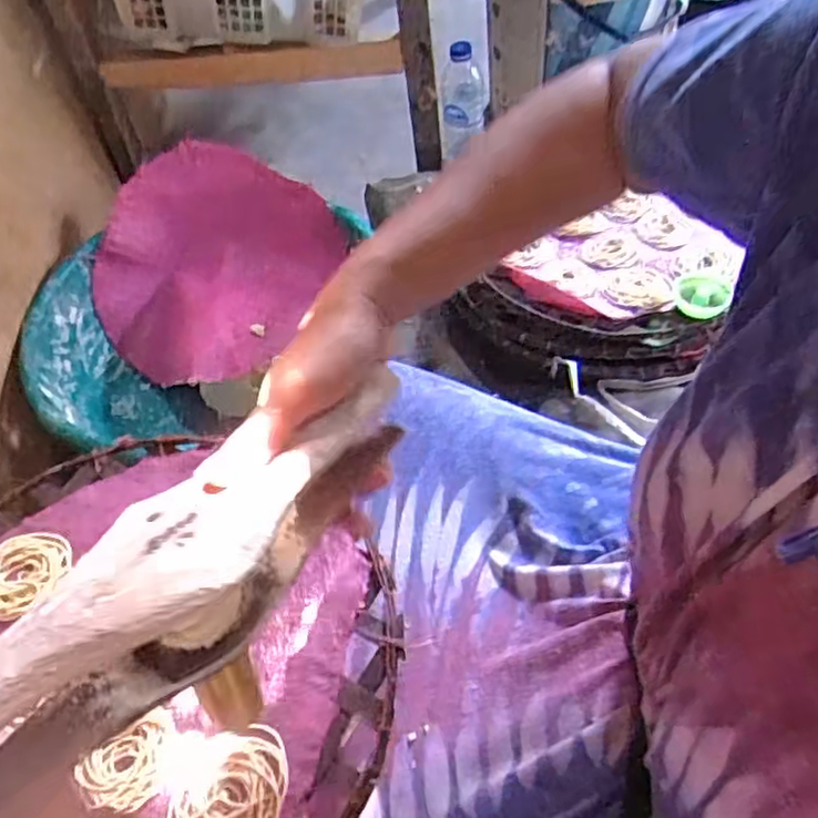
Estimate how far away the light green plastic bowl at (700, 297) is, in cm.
79.6
